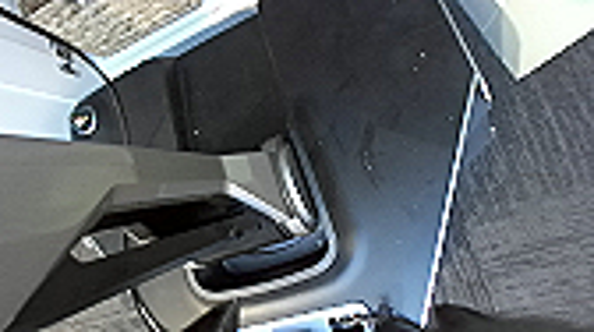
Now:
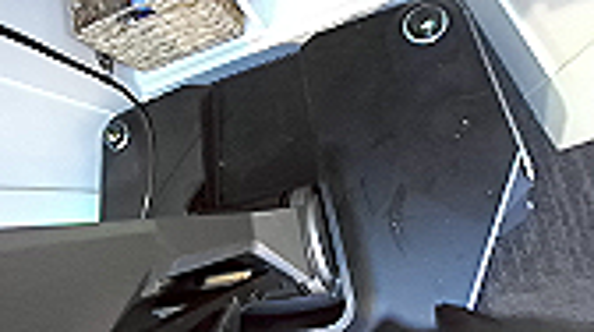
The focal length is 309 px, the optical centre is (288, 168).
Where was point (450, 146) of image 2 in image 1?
[410, 79]
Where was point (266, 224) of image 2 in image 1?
[238, 166]
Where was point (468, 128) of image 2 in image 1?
[425, 60]
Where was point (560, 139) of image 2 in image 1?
[517, 68]
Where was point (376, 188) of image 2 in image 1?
[345, 131]
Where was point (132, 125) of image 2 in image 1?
[98, 107]
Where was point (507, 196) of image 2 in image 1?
[467, 118]
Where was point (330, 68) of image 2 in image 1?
[288, 21]
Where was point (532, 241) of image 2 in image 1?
[501, 171]
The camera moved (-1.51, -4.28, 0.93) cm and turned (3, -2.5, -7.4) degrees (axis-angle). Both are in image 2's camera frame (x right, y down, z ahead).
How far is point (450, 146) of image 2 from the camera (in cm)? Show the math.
Match in image 1: (410, 79)
Lens distortion: small
With the camera's turn undone = (410, 79) rotated by (-3, 2.5, 7.4) degrees = (434, 112)
Disparity in y = 112 - 146 = -34 px
Pixels from centre = 112 - 168 = -56 px
Depth = (focal length * move down - pixels from centre * move ahead) / disparity = (309 * (-4.28) - (-56) * 0.93) / (-34) = (-1322.52 - (-52.08)) / (-34) = -1270.44 / (-34) = 37.4 cm
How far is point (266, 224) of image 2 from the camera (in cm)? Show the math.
Match in image 1: (238, 166)
Lens distortion: small
With the camera's turn undone = (238, 166) rotated by (-3, 2.5, 7.4) degrees = (251, 177)
Disparity in y = 177 - 224 = -47 px
Pixels from centre = 177 - 168 = 9 px
Depth = (focal length * move down - pixels from centre * move ahead) / disparity = (309 * (-4.28) - 9 * 0.93) / (-47) = (-1322.52 - 8.37) / (-47) = -1330.89 / (-47) = 28.3 cm
